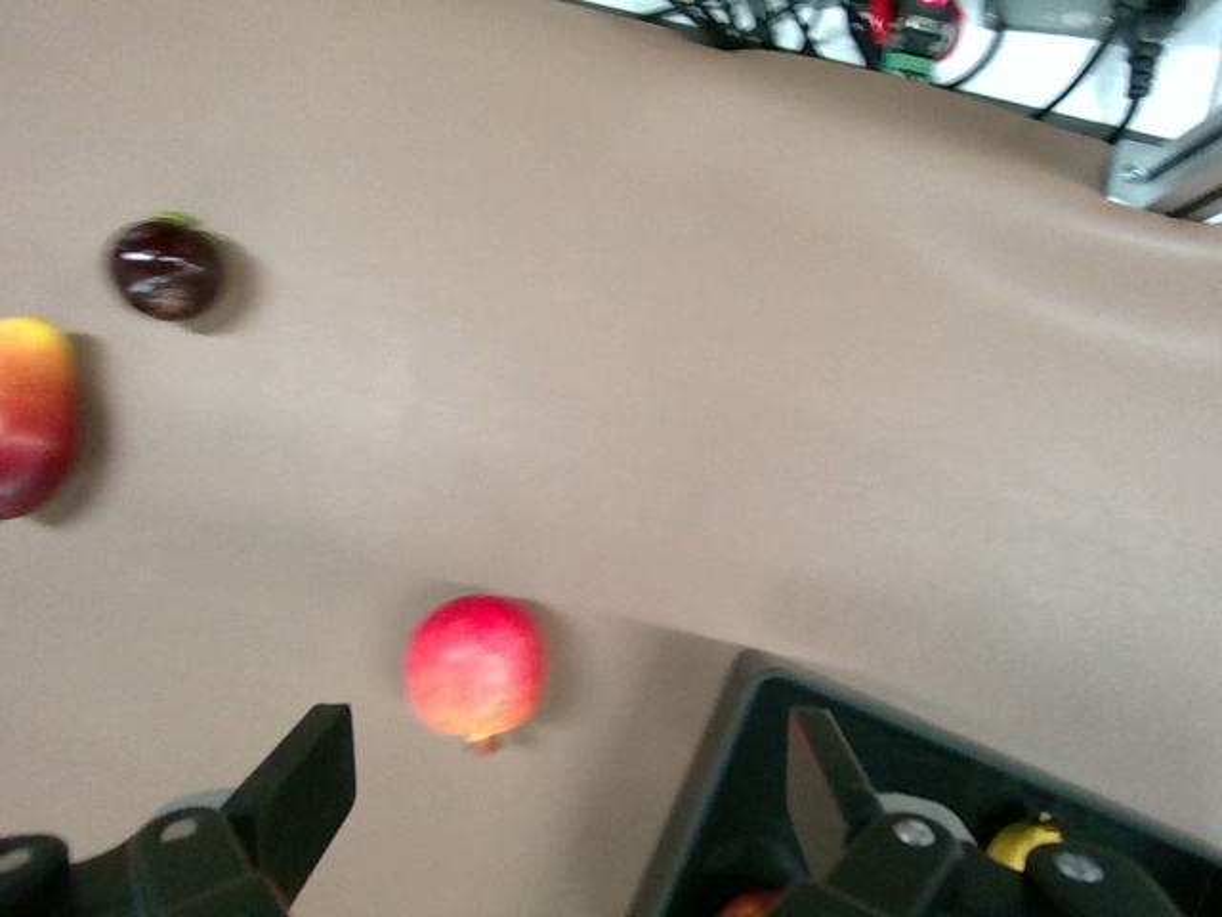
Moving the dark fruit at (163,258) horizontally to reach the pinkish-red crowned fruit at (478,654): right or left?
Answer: Right
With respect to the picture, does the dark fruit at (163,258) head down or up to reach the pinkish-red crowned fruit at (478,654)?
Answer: Down
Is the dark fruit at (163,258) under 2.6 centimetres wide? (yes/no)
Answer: No
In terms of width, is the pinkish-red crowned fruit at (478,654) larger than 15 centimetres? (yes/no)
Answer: No
